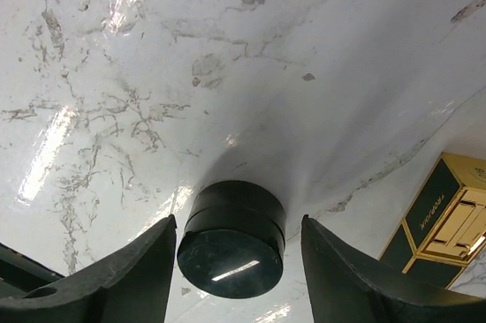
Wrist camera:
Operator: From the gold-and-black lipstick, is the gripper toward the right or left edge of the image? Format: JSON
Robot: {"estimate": "left"}
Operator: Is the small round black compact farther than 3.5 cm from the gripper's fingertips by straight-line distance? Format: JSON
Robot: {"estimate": false}
